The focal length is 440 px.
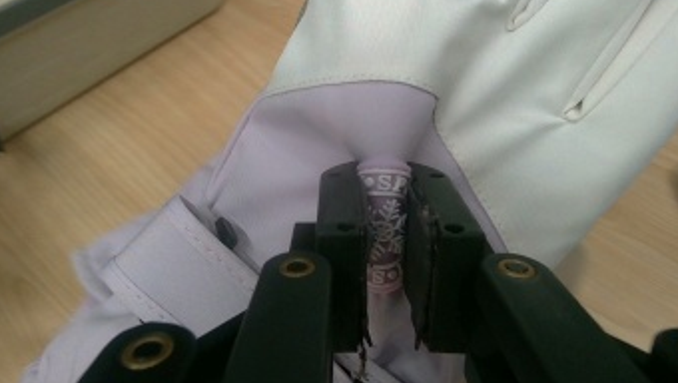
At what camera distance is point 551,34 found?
0.318ft

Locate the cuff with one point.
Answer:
(188, 266)

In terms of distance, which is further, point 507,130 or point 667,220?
point 667,220

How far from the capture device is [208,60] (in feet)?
1.165

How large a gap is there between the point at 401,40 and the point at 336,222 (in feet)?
0.147

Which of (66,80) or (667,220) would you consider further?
(66,80)

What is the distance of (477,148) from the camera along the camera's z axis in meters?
0.105

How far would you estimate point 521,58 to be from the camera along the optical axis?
9.7cm

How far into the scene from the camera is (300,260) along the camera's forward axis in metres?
0.071

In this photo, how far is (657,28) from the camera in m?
0.099

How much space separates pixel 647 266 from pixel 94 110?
395mm

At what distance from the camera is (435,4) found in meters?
0.094

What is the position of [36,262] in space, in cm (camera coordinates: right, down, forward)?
(-18.8, 4.4, 26.8)

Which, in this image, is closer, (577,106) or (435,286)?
(435,286)

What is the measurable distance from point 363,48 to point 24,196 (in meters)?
0.296

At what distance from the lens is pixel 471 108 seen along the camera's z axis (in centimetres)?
10.1

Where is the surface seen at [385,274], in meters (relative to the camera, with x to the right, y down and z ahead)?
(0.010, 0.018, 0.096)

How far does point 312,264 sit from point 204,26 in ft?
1.185
